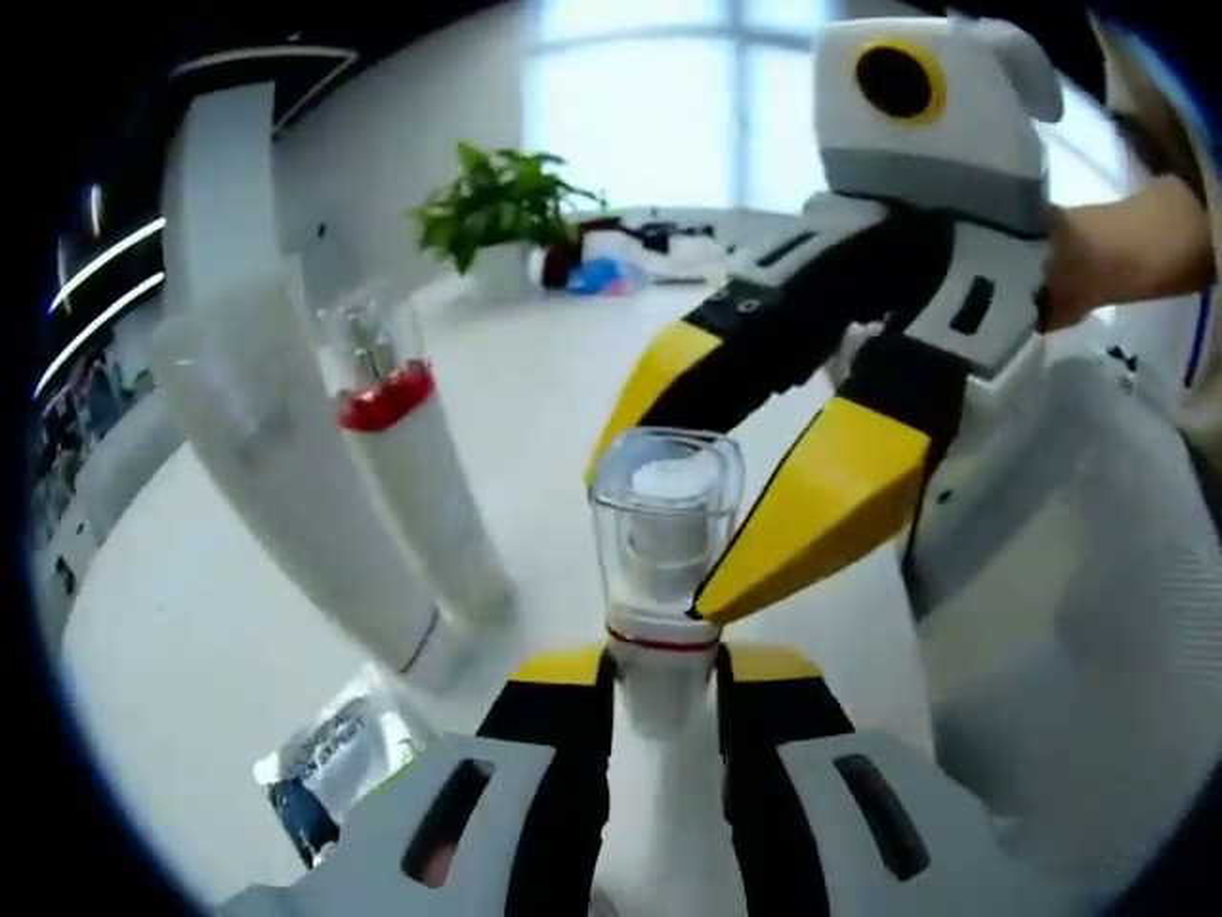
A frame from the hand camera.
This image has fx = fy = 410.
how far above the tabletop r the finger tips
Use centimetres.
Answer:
6.3 centimeters
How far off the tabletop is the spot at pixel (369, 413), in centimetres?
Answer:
12.6 centimeters
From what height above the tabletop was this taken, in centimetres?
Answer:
17.9 centimeters
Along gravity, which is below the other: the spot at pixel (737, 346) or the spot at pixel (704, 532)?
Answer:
the spot at pixel (704, 532)
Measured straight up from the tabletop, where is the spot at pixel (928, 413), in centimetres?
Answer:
14.9 centimeters
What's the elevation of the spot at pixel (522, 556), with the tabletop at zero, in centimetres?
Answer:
0.0 centimeters
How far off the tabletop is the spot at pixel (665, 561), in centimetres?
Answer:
11.8 centimeters
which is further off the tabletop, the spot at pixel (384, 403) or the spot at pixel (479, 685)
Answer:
the spot at pixel (384, 403)
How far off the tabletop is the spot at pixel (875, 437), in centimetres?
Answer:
14.5 centimeters
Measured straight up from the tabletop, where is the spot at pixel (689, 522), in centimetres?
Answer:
12.7 centimeters
